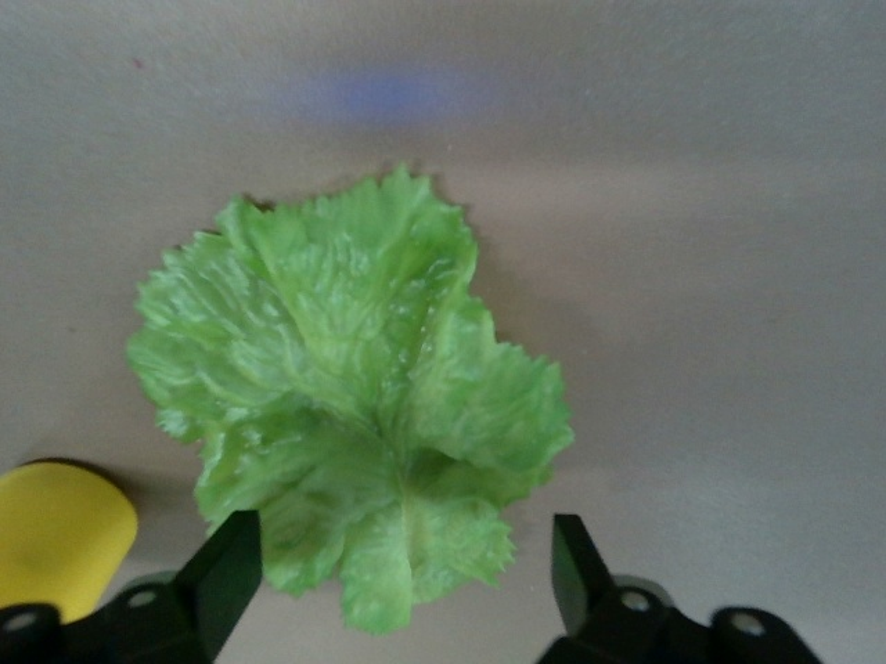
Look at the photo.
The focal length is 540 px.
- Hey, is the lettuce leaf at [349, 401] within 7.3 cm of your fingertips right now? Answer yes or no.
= yes
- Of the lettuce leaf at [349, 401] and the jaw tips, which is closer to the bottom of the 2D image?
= the jaw tips
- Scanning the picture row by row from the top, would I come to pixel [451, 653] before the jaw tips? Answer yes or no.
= no
